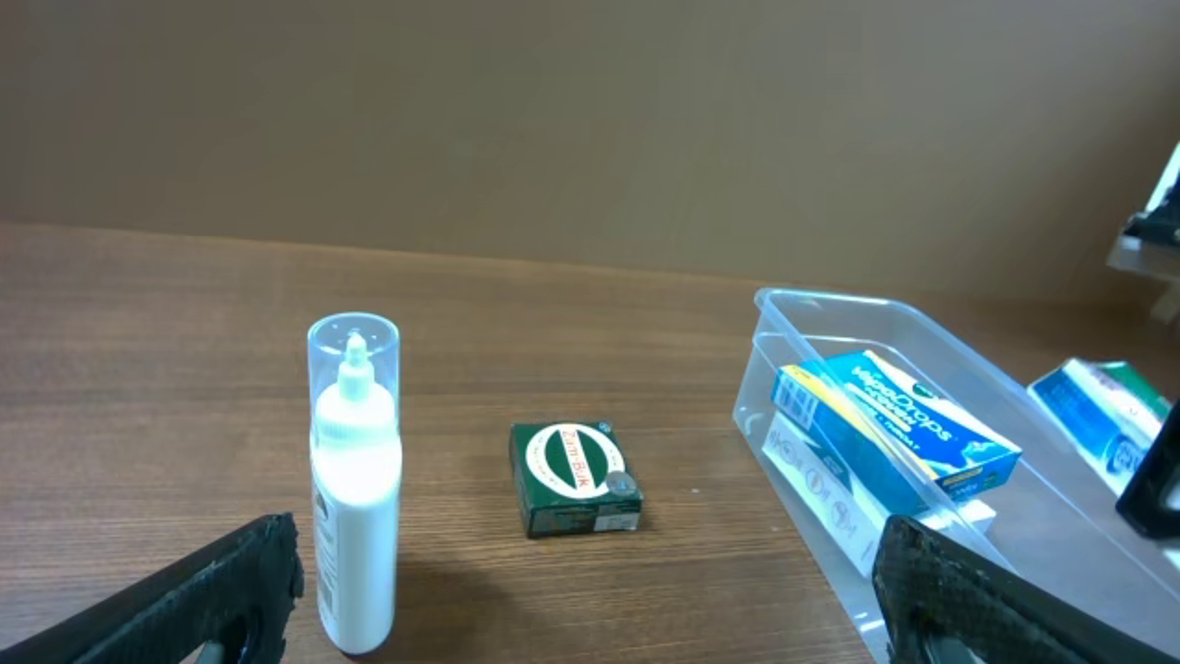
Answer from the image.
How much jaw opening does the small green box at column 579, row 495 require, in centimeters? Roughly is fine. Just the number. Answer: 6
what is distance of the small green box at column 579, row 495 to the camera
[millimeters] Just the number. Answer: 314
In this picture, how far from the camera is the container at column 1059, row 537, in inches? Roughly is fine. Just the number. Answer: 12
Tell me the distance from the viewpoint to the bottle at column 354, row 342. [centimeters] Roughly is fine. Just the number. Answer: 20
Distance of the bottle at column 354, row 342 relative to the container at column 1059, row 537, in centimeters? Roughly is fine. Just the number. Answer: 36
